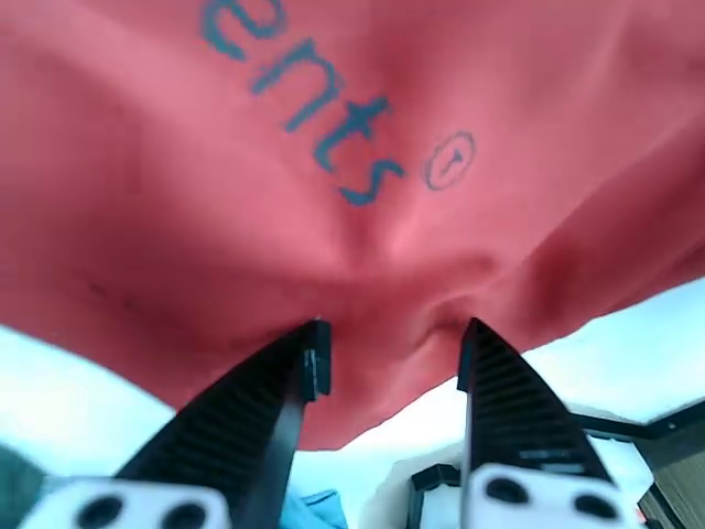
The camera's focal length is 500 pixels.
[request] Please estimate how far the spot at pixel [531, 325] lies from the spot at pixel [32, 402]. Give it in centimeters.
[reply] 14.1 cm
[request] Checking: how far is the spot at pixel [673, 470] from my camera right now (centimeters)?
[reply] 24.0 cm
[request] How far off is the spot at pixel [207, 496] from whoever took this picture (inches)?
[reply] 2.9 in
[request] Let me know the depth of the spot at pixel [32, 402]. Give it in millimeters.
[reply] 140 mm
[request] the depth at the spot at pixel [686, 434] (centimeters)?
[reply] 22.0 cm
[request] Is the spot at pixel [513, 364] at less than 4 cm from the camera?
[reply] no
